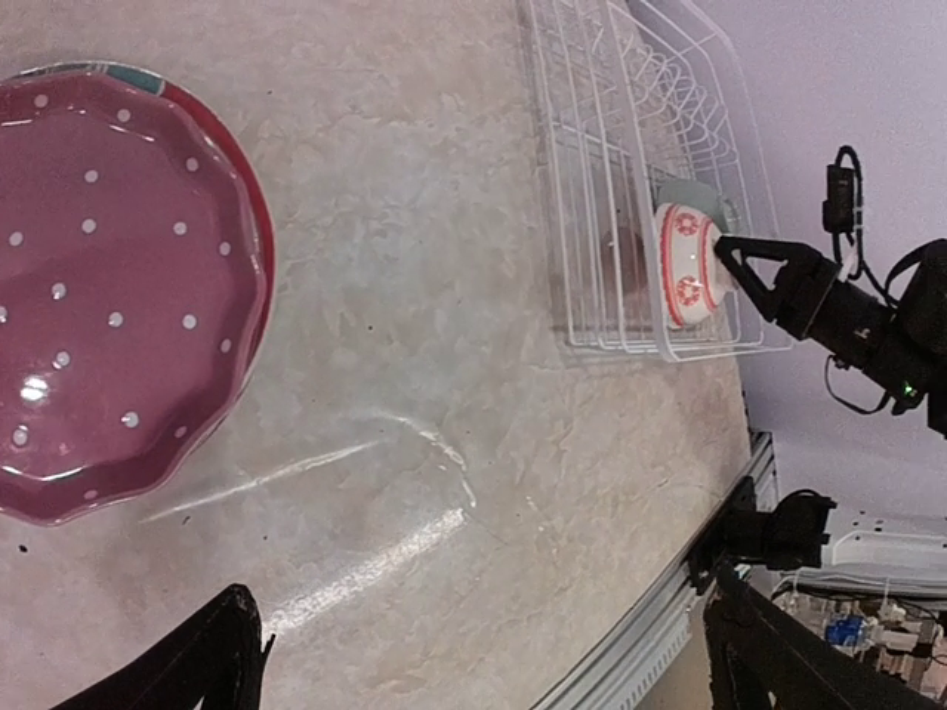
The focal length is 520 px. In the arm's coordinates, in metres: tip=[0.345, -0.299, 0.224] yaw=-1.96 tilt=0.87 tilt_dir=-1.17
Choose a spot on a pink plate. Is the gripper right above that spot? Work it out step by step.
Pink plate: at (133, 281)
Where the gripper would land: (228, 491)
Error right in the picture ≈ -0.059 m
Error up in the picture ≈ 0.098 m
Picture right, in the arm's axes = (cos(yaw), sin(yaw)) = (cos(-1.96), sin(-1.96)) = (-0.379, -0.925)
Picture up, in the arm's axes = (-sin(yaw), cos(yaw)) = (0.925, -0.379)
Move = error right × picture right + error up × picture up = -0.059 × (-0.379, -0.925) + 0.098 × (0.925, -0.379) = (0.113, 0.017) m
Target = tip + move = (0.345, -0.299) + (0.113, 0.017) = (0.458, -0.282) m
Length of the move = √(0.113² + 0.017²) = 0.114 m
Lined up (within 0.02 m)? 0.114 ≥ 0.02, so no
